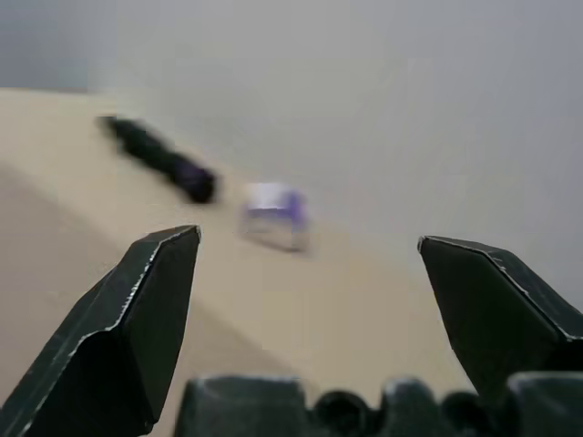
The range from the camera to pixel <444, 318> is 90 millimeters.
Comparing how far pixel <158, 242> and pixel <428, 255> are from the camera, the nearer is pixel <158, 242>.
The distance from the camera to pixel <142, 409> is 66 millimeters.
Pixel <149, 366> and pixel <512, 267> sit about 71 millimeters from each other.
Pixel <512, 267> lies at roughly 70 millimeters from the camera.
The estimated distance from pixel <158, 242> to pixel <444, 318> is 71 millimeters.
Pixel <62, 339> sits 55 millimeters from the camera.
